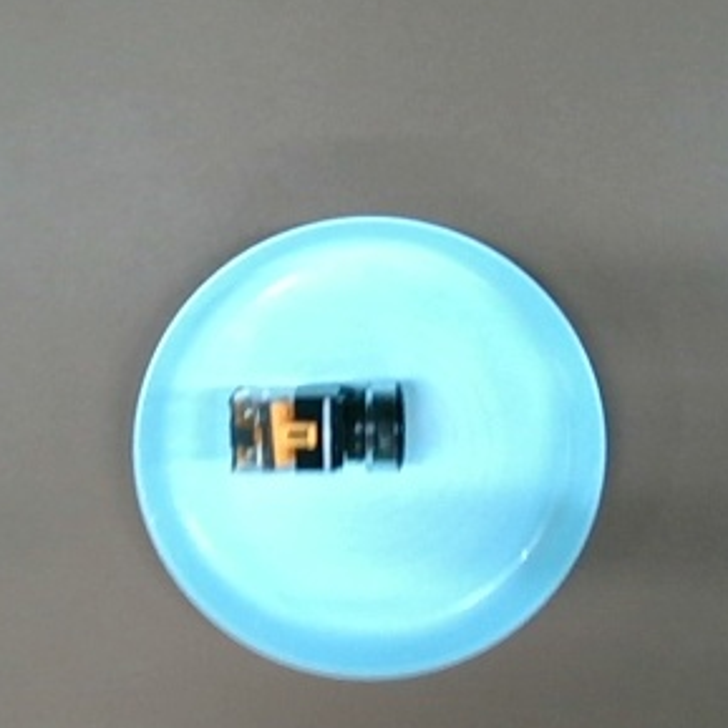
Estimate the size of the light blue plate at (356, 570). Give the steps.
Physical size ≈ 18.6 cm
Opposite edges: (204, 612), (534, 283)
Apparent size = √((534 − 204)² + (612 − 283)²) = 466 px
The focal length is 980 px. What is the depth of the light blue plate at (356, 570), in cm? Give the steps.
Distance = focal length × physical size ÷ apparent size = 980 × 18.6 ÷ 466 = 39.1 cm
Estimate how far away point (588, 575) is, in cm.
41.0
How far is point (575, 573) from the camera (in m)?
0.410
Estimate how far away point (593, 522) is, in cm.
40.4
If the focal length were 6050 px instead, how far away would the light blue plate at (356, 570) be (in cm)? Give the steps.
Distance = focal length × physical size ÷ apparent size = 6050 × 18.6 ÷ 466 = 241.5 cm
